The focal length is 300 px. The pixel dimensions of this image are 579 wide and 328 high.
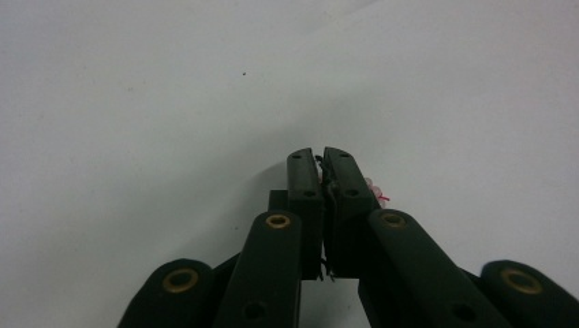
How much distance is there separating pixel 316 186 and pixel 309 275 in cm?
2.3

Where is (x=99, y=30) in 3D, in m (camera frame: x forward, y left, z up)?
(0.146, 0.095, 0.066)

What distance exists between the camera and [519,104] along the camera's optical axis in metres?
0.131

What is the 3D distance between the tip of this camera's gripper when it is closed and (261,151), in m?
0.026

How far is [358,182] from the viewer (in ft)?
0.271

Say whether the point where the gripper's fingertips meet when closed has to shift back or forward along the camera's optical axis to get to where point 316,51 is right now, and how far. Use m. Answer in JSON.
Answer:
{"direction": "forward", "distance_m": 0.028}

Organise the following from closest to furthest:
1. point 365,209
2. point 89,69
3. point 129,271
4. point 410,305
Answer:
point 410,305 < point 365,209 < point 129,271 < point 89,69

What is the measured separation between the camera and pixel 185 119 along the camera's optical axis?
0.128 meters

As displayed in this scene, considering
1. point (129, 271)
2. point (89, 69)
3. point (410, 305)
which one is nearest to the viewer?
point (410, 305)

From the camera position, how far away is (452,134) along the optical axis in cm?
12.5

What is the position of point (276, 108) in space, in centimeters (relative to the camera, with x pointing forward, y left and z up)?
(12.9, 0.6, 2.4)

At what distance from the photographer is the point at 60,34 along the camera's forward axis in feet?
0.476

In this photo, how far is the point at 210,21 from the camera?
14.8 centimetres

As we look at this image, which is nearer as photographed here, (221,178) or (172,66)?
(221,178)

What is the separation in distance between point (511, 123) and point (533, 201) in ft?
0.113

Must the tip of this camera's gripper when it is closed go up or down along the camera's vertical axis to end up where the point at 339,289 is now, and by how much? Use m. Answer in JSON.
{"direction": "down", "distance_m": 0.036}

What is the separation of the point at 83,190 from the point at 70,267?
29 millimetres

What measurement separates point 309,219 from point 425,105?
0.283 feet

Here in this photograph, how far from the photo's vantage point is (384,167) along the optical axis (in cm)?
12.0

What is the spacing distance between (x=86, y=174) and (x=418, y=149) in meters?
0.135

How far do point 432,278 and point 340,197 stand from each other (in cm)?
2.9

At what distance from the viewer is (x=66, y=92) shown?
0.132 meters

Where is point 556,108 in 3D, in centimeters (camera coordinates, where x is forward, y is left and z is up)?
(13.0, -11.8, 2.5)

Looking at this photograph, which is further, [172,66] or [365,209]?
[172,66]

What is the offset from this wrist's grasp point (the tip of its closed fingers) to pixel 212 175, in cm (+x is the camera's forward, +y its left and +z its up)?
(0.5, 4.0, 0.3)

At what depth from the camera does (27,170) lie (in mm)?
119

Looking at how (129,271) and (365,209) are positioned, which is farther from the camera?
(129,271)
